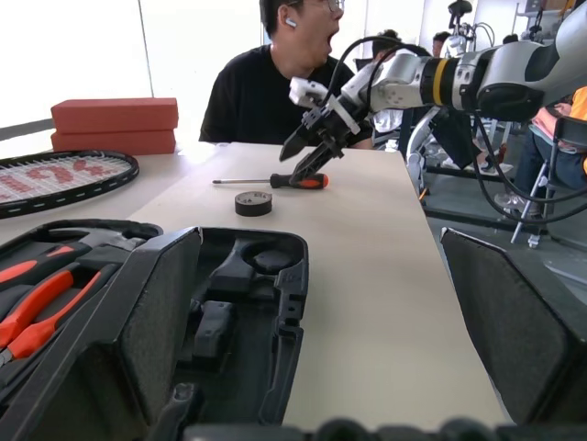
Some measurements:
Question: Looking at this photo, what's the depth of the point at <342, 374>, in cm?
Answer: About 23.9 centimeters.

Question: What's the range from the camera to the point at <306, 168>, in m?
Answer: Roughly 0.553 meters from the viewpoint.

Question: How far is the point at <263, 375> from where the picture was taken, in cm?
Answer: Depth: 22.2 centimeters.

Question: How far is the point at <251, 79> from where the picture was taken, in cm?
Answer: Estimated at 94.3 centimeters.

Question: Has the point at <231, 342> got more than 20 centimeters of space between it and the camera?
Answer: Yes.

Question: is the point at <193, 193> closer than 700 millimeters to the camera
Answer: Yes.

